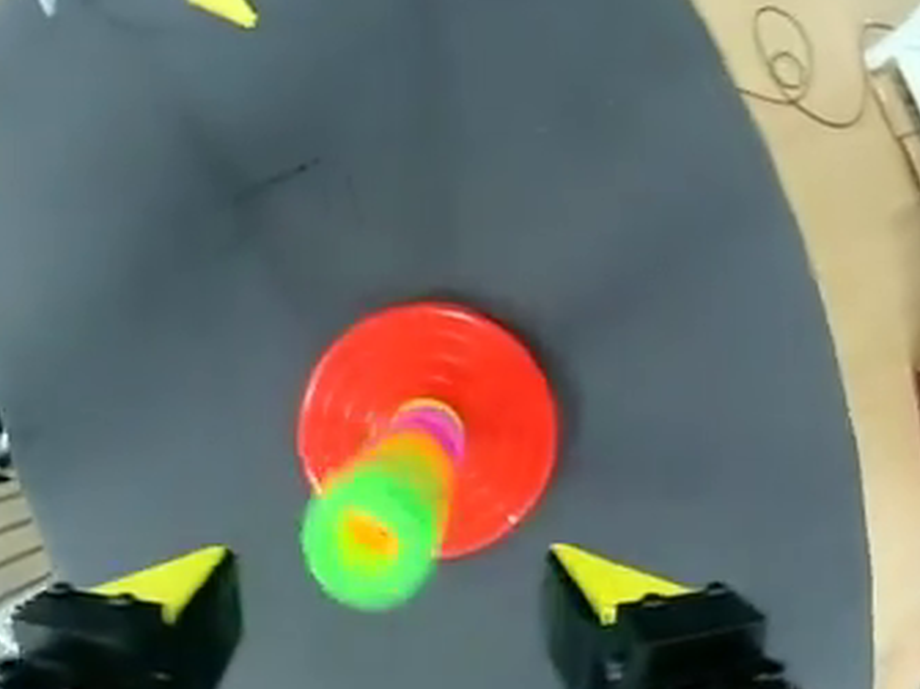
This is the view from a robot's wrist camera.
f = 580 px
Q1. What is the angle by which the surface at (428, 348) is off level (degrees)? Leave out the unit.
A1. 2

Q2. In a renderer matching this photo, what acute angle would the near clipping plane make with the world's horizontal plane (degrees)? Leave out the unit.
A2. 1

